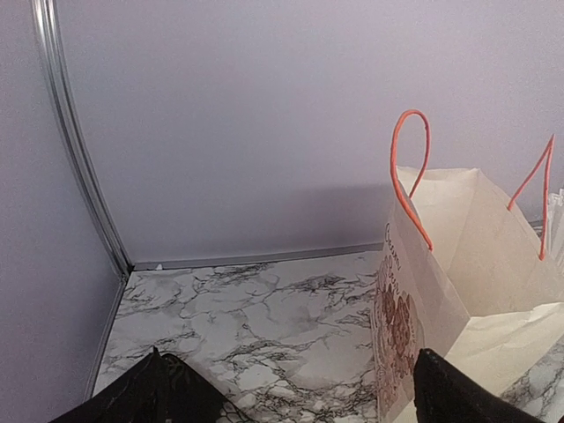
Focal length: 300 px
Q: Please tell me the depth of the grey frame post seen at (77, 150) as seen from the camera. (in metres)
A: 0.440 m
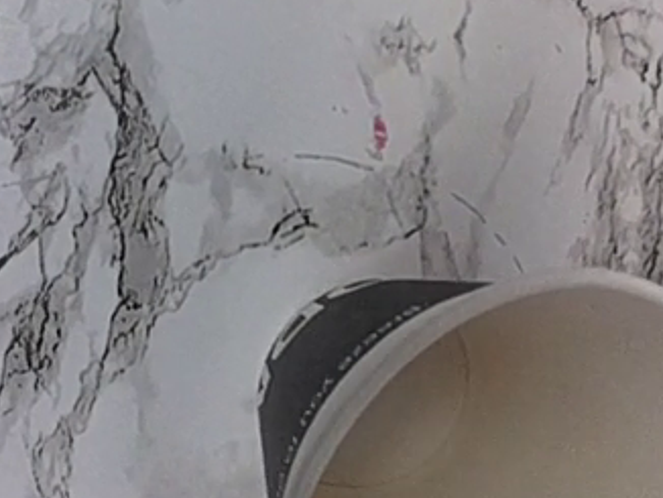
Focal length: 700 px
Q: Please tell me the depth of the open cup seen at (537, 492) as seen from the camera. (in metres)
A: 0.148 m
